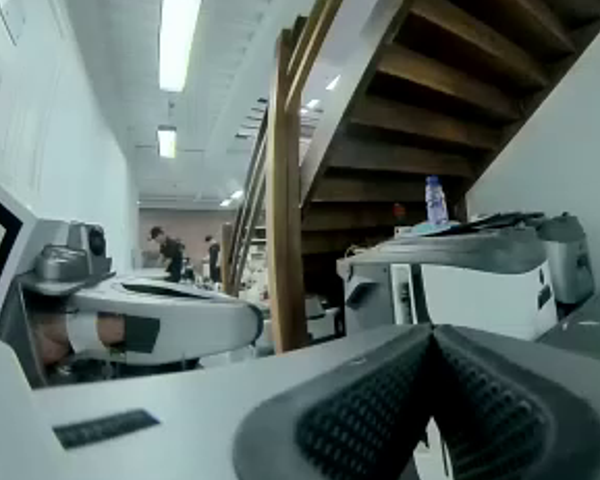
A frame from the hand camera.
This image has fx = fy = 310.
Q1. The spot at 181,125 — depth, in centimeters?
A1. about 396 cm

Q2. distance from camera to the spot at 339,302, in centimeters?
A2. about 218 cm

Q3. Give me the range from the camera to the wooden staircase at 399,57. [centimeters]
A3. about 116 cm

